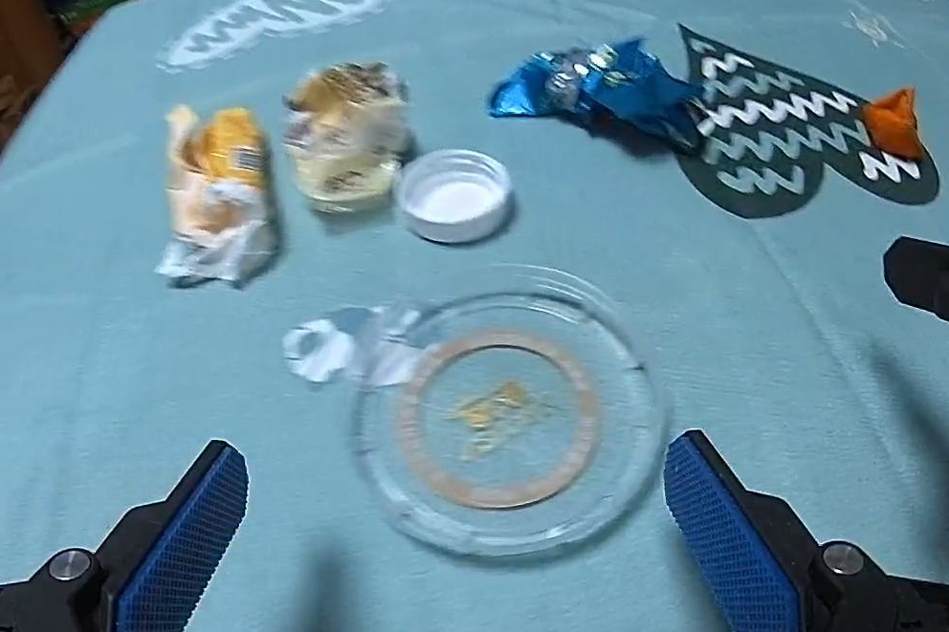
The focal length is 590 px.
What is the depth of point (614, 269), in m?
0.193
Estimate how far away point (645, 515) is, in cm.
13.8
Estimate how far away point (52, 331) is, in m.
0.200
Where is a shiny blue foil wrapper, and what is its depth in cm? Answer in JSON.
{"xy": [623, 82], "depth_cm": 20.7}
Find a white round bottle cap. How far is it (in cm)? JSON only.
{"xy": [452, 195], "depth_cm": 21.6}
